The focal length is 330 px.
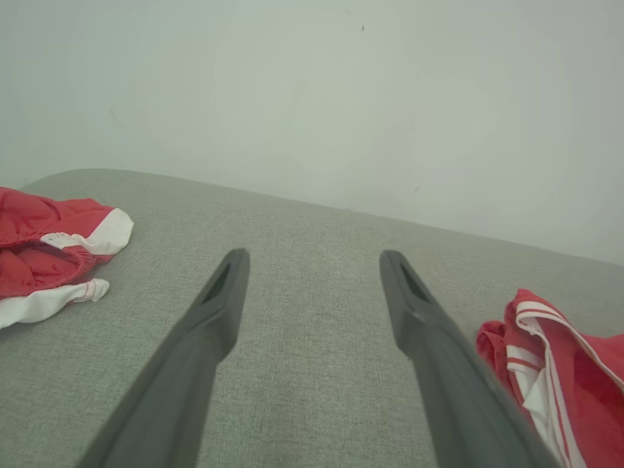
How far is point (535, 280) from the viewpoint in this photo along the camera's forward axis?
387mm

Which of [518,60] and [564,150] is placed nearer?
[518,60]

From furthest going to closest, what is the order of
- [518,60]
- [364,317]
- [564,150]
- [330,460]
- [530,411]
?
[564,150]
[518,60]
[364,317]
[530,411]
[330,460]

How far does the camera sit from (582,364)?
0.720 feet

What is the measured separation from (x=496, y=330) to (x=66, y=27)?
2.405ft

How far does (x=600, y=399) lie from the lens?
21.3cm

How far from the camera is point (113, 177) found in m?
0.424

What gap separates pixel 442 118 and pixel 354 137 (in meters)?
0.159

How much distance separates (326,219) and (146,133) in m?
0.401

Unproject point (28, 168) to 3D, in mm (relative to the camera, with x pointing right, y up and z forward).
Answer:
(-562, 130, 612)

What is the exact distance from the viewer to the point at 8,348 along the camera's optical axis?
0.603 feet

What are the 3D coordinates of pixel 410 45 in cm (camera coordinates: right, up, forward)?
(16.2, 30.9, 53.9)

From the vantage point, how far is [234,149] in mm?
607

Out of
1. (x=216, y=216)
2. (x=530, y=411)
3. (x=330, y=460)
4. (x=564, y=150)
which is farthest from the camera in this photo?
(x=564, y=150)

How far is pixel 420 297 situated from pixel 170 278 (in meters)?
0.229

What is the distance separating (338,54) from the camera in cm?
54.2

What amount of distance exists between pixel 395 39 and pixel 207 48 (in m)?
0.307

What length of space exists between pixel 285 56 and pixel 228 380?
51.8cm

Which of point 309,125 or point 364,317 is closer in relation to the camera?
point 364,317

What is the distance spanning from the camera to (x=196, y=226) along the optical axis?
1.101 feet

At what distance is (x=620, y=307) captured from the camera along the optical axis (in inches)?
14.82

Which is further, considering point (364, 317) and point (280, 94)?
point (280, 94)

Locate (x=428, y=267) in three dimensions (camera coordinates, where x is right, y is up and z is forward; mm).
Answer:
(128, -37, 355)
